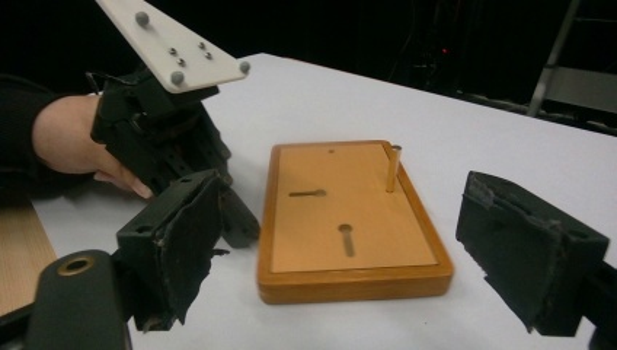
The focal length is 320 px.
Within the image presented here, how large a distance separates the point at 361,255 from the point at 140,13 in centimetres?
18.4

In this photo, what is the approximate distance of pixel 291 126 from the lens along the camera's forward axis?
0.411m

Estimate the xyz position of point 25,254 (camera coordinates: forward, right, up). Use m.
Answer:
(0.237, -0.213, -0.059)

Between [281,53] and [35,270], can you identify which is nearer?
[35,270]

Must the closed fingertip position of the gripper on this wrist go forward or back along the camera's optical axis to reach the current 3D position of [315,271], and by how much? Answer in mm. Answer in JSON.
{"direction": "forward", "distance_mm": 78}

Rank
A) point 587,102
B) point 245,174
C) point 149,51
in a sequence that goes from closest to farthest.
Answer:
point 149,51 → point 245,174 → point 587,102

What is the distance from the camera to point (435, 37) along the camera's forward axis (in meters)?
2.010

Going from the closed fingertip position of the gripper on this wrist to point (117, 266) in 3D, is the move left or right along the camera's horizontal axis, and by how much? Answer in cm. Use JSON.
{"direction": "left", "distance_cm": 4.9}

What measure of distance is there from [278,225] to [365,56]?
1840mm

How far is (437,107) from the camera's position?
451 mm

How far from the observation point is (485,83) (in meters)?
1.773

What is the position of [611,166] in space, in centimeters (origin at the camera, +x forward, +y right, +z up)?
(31.5, 30.5, 0.9)

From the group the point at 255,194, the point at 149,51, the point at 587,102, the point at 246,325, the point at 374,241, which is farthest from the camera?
the point at 587,102

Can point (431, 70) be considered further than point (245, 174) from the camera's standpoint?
Yes

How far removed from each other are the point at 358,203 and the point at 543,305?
175mm

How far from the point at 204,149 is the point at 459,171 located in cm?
24.3

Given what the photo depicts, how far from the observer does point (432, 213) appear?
263 millimetres

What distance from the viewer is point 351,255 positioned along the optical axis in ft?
0.656

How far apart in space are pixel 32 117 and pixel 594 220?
0.435 metres

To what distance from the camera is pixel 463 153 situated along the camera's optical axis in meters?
0.342

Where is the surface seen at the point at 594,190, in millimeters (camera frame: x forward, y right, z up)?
(283, 259, -13)

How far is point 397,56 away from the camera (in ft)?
5.834

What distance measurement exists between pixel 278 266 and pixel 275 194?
73 mm

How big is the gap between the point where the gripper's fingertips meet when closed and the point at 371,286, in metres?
0.101

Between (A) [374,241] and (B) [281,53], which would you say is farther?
(B) [281,53]

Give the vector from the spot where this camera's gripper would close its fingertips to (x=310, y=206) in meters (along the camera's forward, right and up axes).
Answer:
(0.128, -0.006, -0.015)

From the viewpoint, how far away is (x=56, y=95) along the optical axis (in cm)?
23.1
